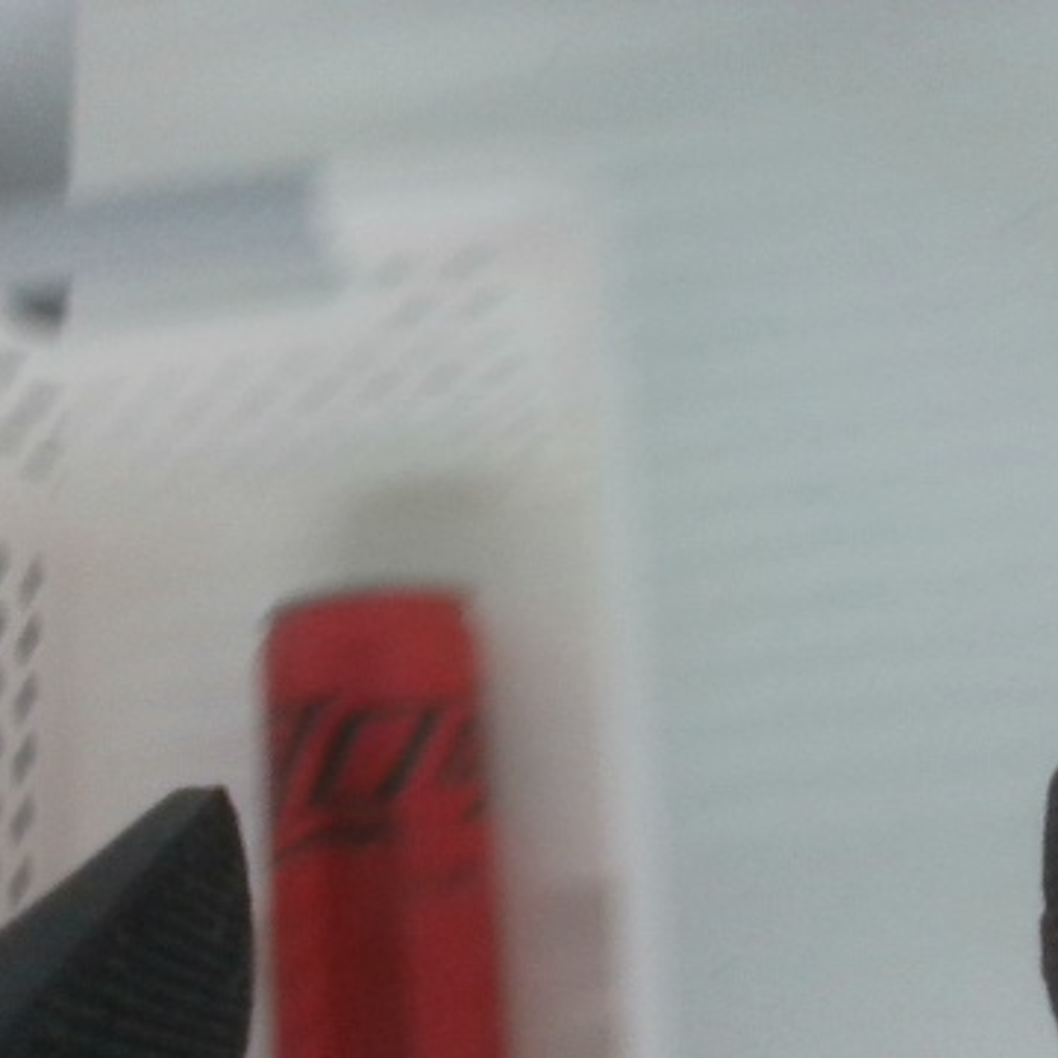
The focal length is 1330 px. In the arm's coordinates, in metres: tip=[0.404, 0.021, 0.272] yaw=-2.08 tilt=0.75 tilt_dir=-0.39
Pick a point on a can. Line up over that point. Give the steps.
Can: at (389, 974)
Where the gripper would land: (758, 967)
Offset right in the image ≈ -0.077 m
Offset up in the image ≈ 0.000 m
Image right, in the arm's axes = (cos(yaw), sin(yaw)) = (cos(-2.08), sin(-2.08)) = (-0.487, -0.873)
Image up, in the arm's axes = (-sin(yaw), cos(yaw)) = (0.873, -0.487)
Move = offset right · image right + offset up · image up = -0.077 · (-0.487, -0.873) + 0.000 · (0.873, -0.487) = (0.037, 0.067) m
Target = tip + move = (0.404, 0.021) + (0.037, 0.067) = (0.441, 0.088) m
Distance to move = √(0.037² + 0.067²) = 0.077 m
Lined up before moving (within 0.02 m)? 0.077 ≥ 0.02, so no
